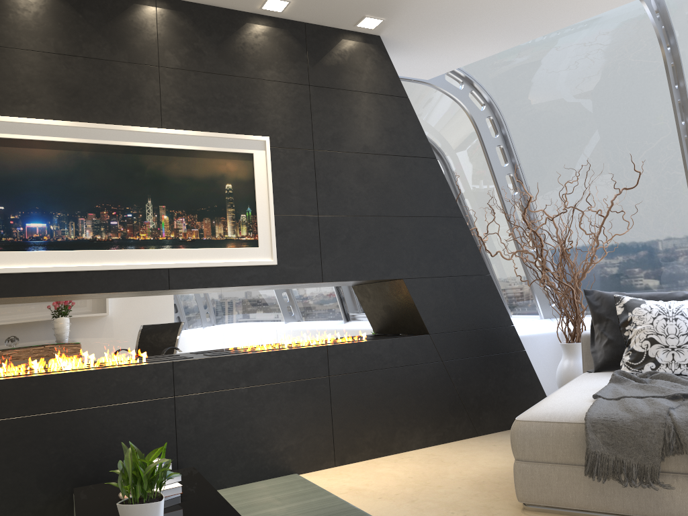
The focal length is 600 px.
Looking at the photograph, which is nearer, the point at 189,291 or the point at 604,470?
the point at 604,470

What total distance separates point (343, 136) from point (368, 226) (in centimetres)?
63

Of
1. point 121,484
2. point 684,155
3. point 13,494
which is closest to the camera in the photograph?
point 121,484

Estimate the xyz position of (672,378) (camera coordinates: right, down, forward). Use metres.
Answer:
(1.66, 0.61, 3.01)

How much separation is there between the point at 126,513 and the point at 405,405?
2232mm

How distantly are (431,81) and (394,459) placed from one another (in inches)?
137

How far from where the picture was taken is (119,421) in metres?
3.17

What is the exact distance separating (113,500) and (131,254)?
4.13 ft

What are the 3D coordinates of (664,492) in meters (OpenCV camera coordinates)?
(1.31, 0.96, 2.43)

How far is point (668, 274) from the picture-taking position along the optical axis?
535 cm

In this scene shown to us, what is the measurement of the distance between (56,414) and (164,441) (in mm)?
576

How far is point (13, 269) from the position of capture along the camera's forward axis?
3.00 metres

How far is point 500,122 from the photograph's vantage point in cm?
591

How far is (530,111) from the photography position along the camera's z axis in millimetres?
5715

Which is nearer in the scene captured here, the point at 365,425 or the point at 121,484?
the point at 121,484

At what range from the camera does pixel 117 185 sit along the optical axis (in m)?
3.29

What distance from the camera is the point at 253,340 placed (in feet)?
12.4

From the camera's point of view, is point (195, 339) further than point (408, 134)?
No

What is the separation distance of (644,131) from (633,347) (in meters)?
2.40

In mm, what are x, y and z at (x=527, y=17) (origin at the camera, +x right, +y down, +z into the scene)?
(1268, -1669, 4127)

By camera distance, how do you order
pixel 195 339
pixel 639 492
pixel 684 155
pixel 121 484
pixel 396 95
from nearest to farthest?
pixel 121 484 < pixel 639 492 < pixel 195 339 < pixel 396 95 < pixel 684 155

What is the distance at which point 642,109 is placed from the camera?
511cm

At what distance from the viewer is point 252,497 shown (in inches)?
126
